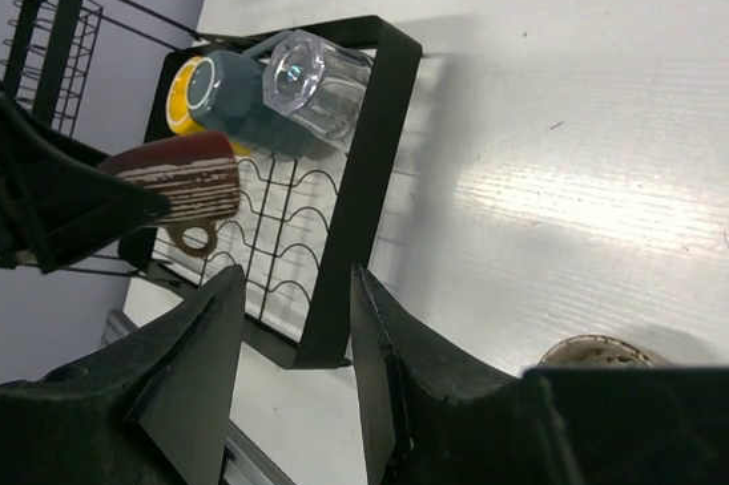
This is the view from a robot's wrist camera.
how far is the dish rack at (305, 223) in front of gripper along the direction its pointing 24.2 cm.
